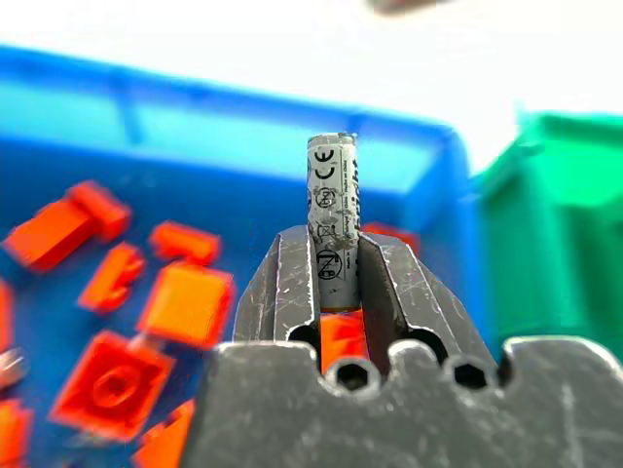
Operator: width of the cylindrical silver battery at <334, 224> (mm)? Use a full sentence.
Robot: The physical width of the cylindrical silver battery at <334, 224> comes out to 14 mm.
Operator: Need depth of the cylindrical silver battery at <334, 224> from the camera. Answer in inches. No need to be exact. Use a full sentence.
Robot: In this image, the depth of the cylindrical silver battery at <334, 224> is roughly 4 in.
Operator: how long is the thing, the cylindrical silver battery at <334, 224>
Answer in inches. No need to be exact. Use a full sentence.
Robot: In the real world, the longest dimension of the cylindrical silver battery at <334, 224> is about 2 in.
